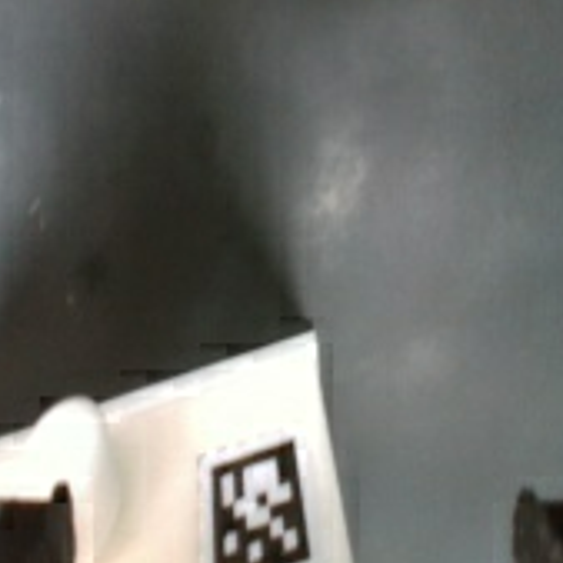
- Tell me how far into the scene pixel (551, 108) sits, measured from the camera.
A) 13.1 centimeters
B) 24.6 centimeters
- A)
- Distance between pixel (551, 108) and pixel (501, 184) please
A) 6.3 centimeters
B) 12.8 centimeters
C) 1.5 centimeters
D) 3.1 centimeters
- C)
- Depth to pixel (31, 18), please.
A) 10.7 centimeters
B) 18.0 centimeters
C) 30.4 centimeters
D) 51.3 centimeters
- A)
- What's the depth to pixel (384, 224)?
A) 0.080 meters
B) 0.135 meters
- B)
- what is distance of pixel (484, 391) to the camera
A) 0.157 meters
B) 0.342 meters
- A)
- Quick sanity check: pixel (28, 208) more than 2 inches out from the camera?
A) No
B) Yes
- B)
